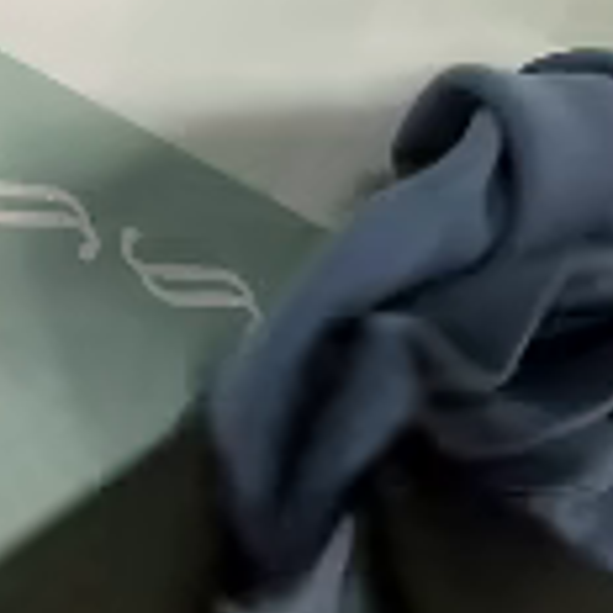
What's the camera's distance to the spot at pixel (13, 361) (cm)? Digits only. 19.9
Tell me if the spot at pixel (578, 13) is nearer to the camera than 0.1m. no
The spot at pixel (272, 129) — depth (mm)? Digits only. 212
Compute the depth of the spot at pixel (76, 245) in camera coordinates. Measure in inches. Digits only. 7.8
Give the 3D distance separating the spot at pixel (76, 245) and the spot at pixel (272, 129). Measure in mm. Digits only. 39
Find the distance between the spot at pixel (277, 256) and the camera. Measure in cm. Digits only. 21.9
